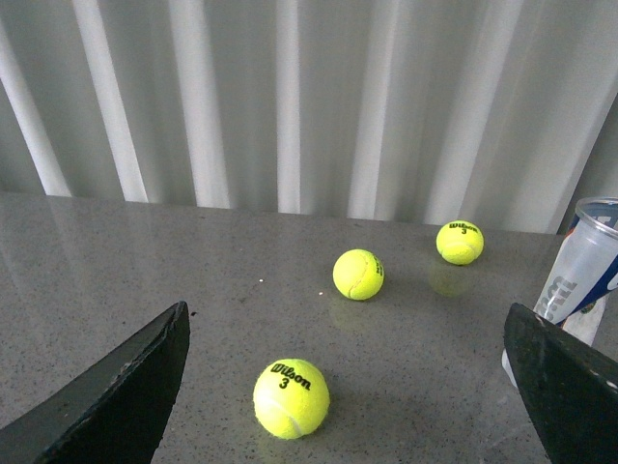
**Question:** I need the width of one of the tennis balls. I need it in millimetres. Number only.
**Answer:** 68

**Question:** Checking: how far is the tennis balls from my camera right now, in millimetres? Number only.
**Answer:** 327

